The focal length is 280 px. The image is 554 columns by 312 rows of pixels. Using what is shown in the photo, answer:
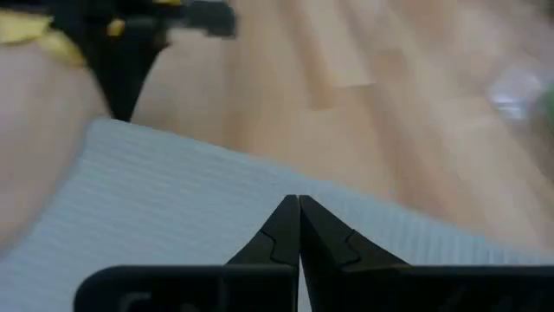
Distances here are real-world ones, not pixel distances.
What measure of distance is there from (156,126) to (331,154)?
15.5cm

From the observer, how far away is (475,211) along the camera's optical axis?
20.4cm

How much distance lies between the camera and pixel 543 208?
20.4cm

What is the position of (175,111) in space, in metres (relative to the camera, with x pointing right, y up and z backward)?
(-0.092, 0.043, -0.260)

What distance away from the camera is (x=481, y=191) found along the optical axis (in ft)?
0.696

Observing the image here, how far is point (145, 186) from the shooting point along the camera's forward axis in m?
0.217

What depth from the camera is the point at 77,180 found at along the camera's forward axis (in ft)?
0.723

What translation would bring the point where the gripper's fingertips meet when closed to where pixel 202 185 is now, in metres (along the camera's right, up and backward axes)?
(-0.066, -0.003, -0.108)

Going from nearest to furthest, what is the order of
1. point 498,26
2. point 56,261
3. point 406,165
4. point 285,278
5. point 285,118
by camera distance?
point 285,278
point 56,261
point 406,165
point 285,118
point 498,26

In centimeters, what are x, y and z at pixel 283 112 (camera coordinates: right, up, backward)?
(0.8, 4.1, -25.8)

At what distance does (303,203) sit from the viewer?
0.319 feet

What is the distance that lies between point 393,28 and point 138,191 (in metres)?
0.322

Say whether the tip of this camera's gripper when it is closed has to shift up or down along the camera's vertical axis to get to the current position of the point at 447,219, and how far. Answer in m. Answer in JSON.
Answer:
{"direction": "down", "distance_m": 0.026}

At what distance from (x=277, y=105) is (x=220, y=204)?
108 mm

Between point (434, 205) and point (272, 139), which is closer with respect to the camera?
point (434, 205)

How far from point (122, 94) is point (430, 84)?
28.0cm

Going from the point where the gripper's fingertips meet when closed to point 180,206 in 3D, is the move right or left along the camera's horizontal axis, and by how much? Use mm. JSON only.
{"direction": "left", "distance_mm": 80}

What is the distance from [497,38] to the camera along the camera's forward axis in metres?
0.314

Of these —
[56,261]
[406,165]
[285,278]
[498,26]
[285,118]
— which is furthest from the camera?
[498,26]

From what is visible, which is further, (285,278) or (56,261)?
(56,261)

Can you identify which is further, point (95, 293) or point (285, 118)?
point (285, 118)

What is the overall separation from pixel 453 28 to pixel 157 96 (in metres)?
0.339

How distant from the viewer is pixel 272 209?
206mm

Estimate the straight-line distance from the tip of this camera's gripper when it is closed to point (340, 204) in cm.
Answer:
10.7

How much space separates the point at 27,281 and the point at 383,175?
0.258m

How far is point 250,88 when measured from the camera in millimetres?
274

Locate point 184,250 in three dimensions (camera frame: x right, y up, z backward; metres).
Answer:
(-0.061, -0.063, -0.190)
